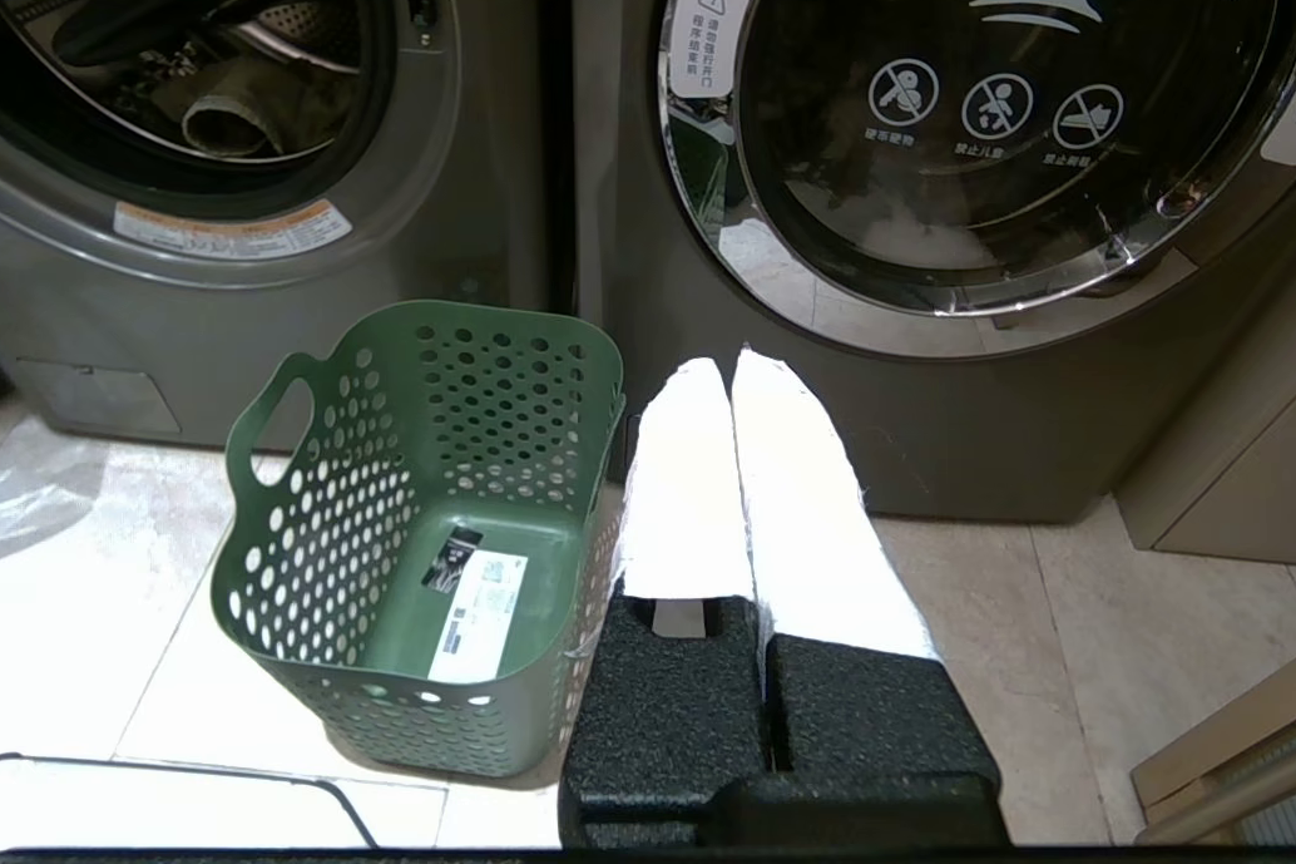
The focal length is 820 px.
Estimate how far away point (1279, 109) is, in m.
0.619
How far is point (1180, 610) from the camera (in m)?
0.994
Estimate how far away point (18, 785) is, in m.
0.756
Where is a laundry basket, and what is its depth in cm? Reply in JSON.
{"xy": [404, 602], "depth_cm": 90.8}
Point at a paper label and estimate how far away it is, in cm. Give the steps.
Location: (315, 226)
Endpoints: (115, 231), (351, 228)
Size in the image = sqrt((351 - 115)^2 + (231 - 228)^2) = 236 px
Actual size: about 24.4 cm
Distance = focal length * actual size / size in the image = 820 * 24.4 / 236 = 84.8 cm
